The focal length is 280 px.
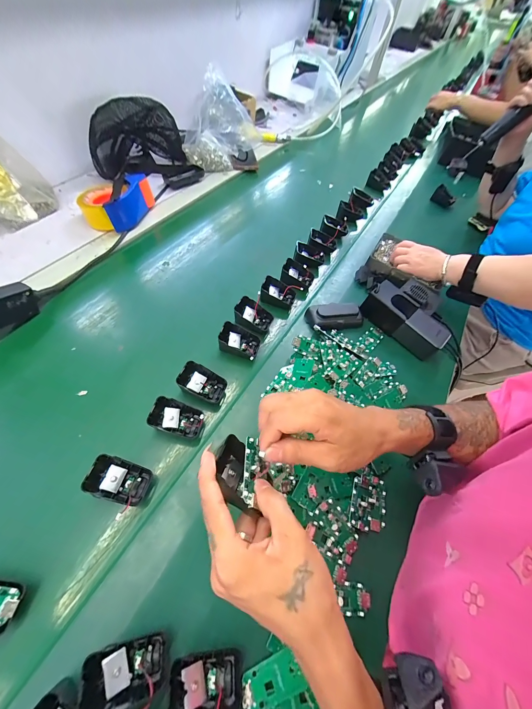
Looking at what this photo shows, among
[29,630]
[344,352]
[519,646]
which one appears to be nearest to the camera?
[519,646]

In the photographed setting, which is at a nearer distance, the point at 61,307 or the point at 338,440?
the point at 338,440

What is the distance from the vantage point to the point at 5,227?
0.58 meters

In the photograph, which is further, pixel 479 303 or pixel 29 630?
pixel 479 303

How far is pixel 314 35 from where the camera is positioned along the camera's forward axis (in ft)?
3.84

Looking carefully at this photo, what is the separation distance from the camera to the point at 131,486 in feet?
1.13

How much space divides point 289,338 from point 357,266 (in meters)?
0.28

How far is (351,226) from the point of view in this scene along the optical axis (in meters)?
0.74

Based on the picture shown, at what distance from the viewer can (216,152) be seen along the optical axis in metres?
0.77

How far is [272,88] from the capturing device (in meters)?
1.31

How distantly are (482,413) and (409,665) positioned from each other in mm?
259

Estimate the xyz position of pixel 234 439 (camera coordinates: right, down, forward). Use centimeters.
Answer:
(-2.9, 7.9, 26.0)

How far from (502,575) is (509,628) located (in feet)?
0.10

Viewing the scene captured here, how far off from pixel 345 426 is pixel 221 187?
83.7cm

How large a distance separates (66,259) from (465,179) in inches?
50.07

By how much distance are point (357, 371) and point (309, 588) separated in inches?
12.78

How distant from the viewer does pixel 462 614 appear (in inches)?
8.40

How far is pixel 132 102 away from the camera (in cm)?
67.5

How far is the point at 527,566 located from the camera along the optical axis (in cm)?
19.2

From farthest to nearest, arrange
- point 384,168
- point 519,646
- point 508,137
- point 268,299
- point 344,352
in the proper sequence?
point 384,168, point 508,137, point 268,299, point 344,352, point 519,646

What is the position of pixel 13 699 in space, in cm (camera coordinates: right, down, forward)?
(-22.5, 30.7, 24.8)

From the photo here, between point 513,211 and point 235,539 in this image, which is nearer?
point 235,539

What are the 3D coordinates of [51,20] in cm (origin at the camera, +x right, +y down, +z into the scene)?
(-84.5, -131.5, 110.1)
